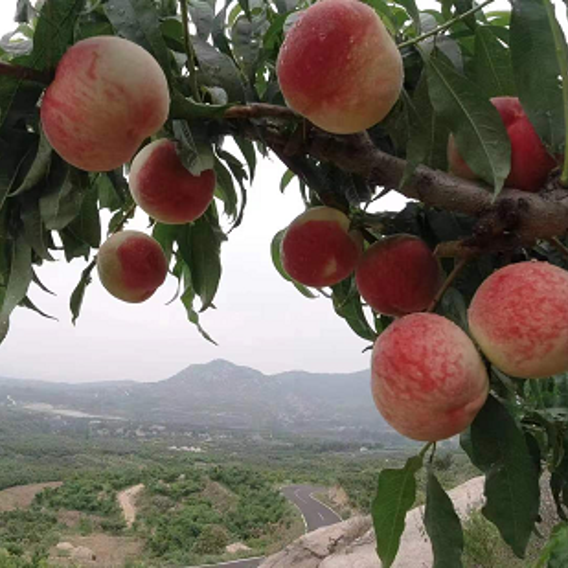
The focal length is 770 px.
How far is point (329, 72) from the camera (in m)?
0.426
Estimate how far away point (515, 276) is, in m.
0.438
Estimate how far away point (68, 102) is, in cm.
39.4
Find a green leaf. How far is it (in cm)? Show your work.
Location: (506, 475)
Edges: (488, 397), (522, 556)
Span in pixels = √((522 − 488)² + (556 − 397)²) = 163 px
Real span ≈ 10.2 cm
Distance = focal length × real span ÷ span in pixels = 770 × 10.2 ÷ 163 = 48.2 cm
